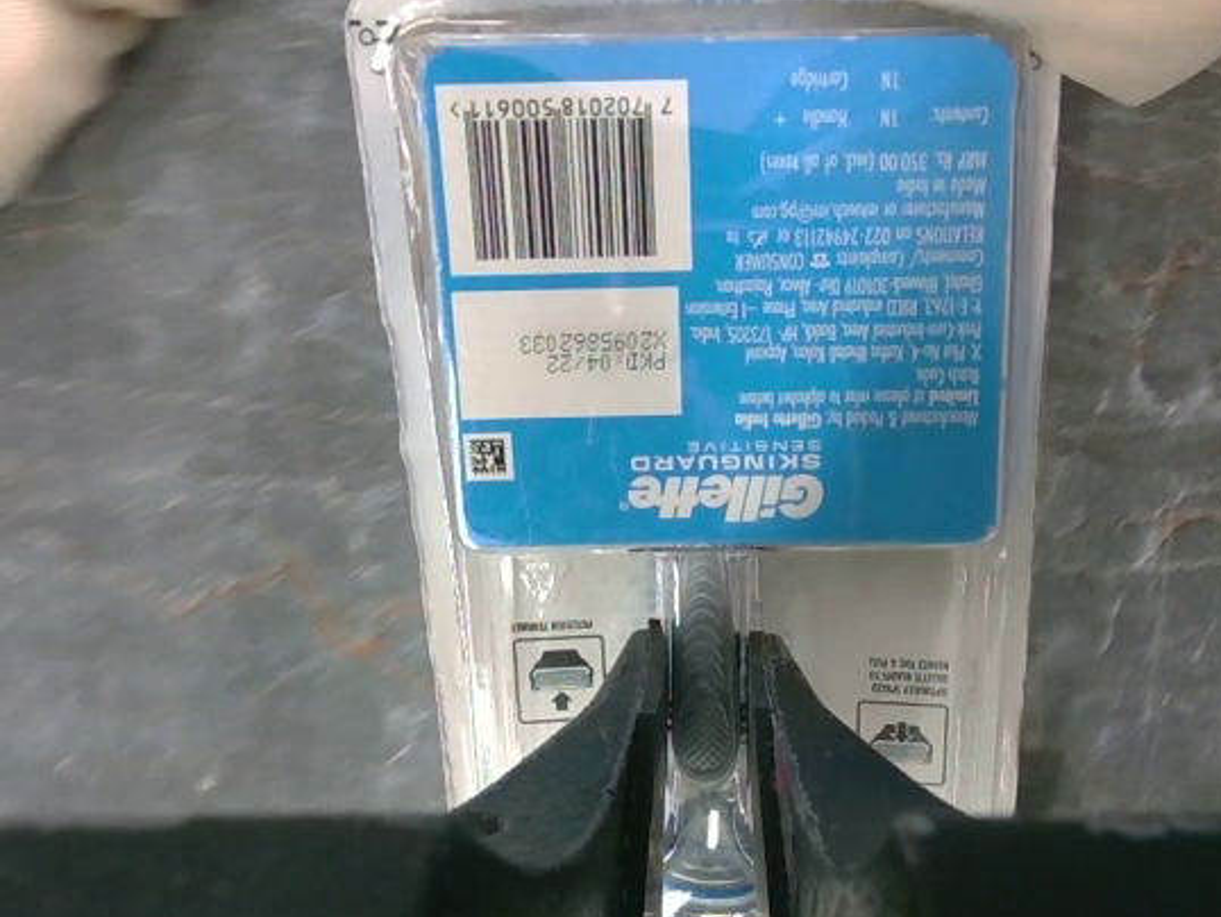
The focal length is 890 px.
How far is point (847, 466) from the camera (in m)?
0.128
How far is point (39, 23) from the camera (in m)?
0.153
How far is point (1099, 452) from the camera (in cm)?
17.1
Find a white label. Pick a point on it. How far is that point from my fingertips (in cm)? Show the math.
Where the fingertips would meet: pixel (710, 652), depth ≈ 14.9 cm
White label: pixel (573, 350), depth ≈ 12.7 cm
Ahead = object depth - fingertip depth = 12.7 - 14.9 = -2.2 cm
Right of the fingertips ≈ -1.9 cm
Down from the fingertips ≈ -4.6 cm
Distance = √(ahead² + right² + down²) = √((-2.2)² + (-1.9)² + (-4.6)²) = 5.4 cm
